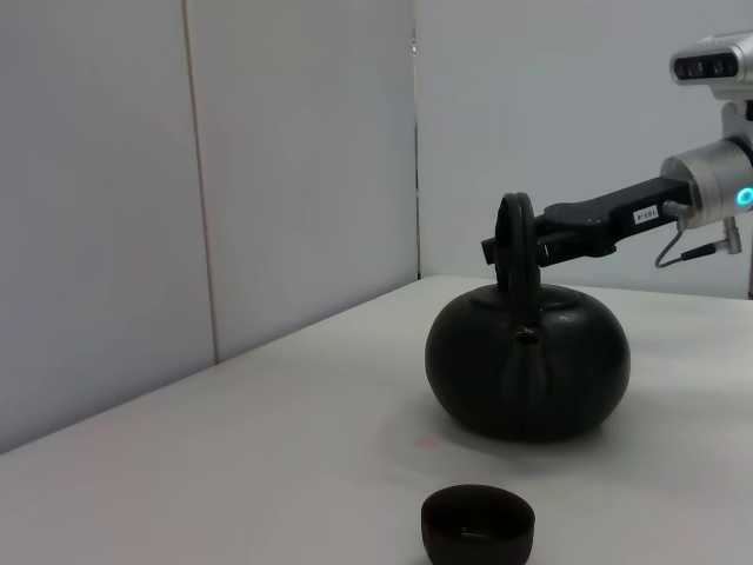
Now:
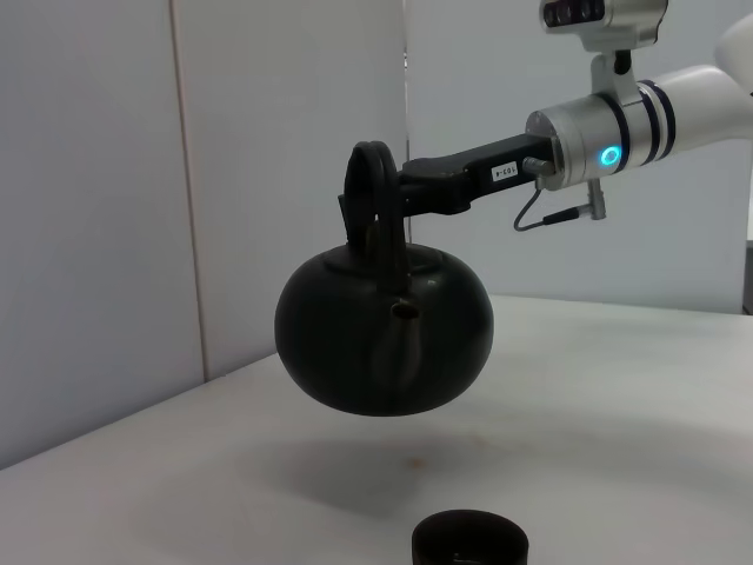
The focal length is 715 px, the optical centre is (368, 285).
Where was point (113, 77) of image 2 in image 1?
[126, 61]
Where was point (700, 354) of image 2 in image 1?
[705, 340]
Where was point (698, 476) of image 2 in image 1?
[701, 456]
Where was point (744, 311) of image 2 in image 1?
[749, 296]
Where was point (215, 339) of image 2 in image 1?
[226, 322]
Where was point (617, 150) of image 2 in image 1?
moved
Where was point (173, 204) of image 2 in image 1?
[185, 188]
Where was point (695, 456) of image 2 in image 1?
[699, 437]
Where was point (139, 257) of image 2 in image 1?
[152, 240]
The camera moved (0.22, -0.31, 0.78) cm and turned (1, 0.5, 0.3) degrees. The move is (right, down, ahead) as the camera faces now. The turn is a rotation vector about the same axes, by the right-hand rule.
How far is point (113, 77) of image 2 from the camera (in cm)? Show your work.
Same point in image 1: (126, 61)
Lens distortion: small
Without the rotation = (126, 61) rotated by (-1, -0.5, -0.3) degrees = (119, 75)
Disparity in x = 119 - 113 = 6 px, too small to triangulate
Depth by eye: about 53.9 cm
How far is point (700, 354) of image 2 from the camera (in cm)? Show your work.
Same point in image 1: (705, 340)
Lens distortion: small
Without the rotation = (705, 340) rotated by (-1, -0.5, -0.3) degrees = (698, 351)
Disparity in y = 351 - 354 = -3 px, too small to triangulate
Depth by eye: about 65.6 cm
